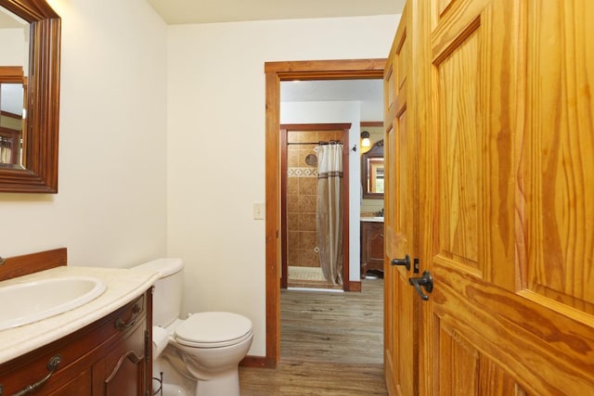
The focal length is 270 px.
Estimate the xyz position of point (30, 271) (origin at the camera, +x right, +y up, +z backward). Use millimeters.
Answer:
(-995, -273, -990)

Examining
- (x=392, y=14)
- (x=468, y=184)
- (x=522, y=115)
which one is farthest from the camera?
(x=392, y=14)

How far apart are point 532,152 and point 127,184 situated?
1.73m

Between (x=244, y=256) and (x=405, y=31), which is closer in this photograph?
(x=405, y=31)

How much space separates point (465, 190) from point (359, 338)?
6.44 ft

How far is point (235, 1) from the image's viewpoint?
1.67 metres

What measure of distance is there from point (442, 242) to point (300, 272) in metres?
3.13

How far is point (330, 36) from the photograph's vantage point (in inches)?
71.8

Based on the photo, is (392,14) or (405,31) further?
(392,14)

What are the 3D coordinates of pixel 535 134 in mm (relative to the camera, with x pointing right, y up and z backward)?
(439, 116, -490)

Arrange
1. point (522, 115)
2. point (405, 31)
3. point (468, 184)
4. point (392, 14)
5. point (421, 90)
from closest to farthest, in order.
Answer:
point (522, 115) → point (468, 184) → point (421, 90) → point (405, 31) → point (392, 14)

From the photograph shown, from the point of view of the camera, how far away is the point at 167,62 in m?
1.90

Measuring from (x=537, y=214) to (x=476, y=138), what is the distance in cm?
23

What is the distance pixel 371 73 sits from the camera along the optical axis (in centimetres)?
183

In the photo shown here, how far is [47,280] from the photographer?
909mm

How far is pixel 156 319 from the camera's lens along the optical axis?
1.49 m

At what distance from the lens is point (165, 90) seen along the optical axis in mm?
1883

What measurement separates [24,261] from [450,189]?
147cm

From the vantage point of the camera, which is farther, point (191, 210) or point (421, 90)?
point (191, 210)

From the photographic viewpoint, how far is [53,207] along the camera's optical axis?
43.4 inches

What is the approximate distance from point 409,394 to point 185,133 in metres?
1.97

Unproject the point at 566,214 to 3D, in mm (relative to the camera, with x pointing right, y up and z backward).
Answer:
(451, -28, -444)

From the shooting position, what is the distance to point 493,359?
59 centimetres
